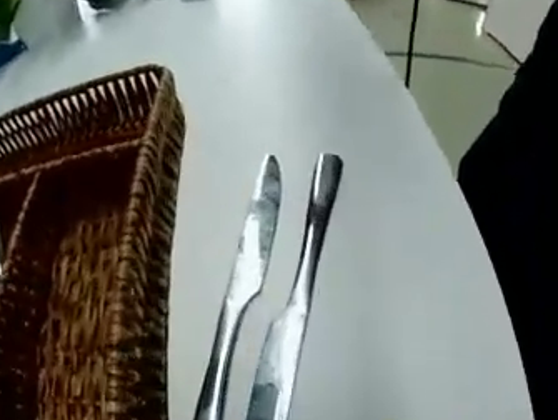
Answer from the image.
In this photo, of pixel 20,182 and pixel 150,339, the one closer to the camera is pixel 150,339.
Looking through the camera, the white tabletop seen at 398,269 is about 19 centimetres away.
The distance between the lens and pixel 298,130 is 27 centimetres.
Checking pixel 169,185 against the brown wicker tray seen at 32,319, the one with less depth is the brown wicker tray seen at 32,319.
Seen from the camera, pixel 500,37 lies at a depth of 194 centimetres.
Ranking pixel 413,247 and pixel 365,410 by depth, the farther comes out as pixel 413,247.
